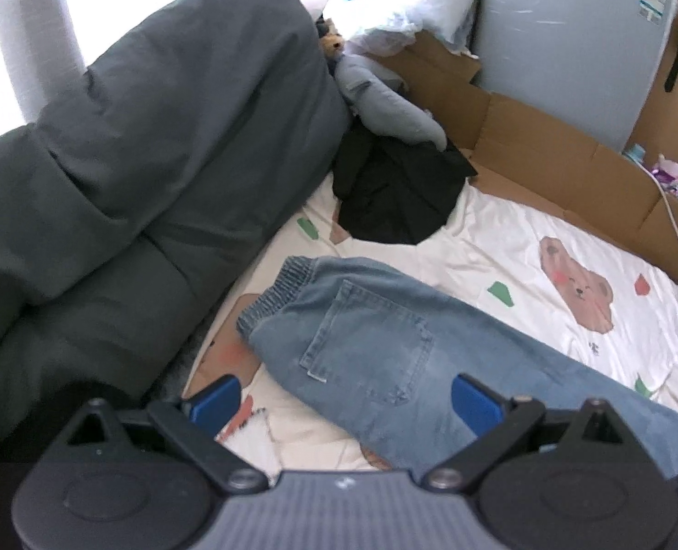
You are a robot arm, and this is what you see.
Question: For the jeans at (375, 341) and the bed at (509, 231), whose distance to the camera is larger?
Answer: The bed.

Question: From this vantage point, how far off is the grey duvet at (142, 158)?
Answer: 33.4 cm.

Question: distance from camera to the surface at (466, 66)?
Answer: 57.8 cm.

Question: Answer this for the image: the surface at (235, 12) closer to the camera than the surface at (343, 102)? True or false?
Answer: True.

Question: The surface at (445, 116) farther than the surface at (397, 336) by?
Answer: 25.1 cm.

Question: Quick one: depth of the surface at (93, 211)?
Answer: 30.7 cm.

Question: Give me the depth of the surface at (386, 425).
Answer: 39.0 cm.

